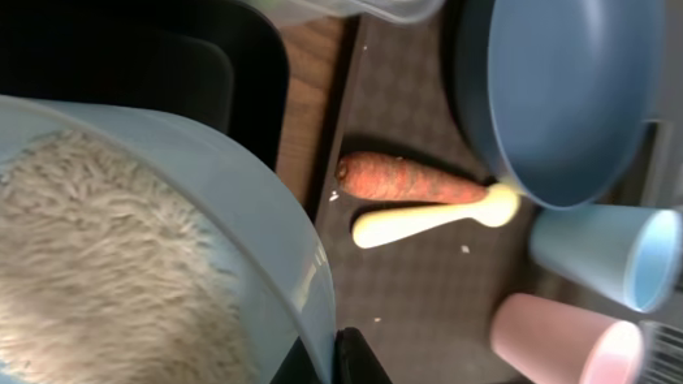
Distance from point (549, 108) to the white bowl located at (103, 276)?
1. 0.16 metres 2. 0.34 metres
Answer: 2
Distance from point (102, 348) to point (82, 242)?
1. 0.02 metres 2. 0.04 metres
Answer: 2
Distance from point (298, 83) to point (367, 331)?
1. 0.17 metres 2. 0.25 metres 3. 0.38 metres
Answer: 1
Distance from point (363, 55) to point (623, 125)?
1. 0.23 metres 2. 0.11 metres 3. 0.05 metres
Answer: 1
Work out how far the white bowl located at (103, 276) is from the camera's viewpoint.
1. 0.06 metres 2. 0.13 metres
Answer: 2
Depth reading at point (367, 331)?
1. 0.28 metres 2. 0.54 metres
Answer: 1
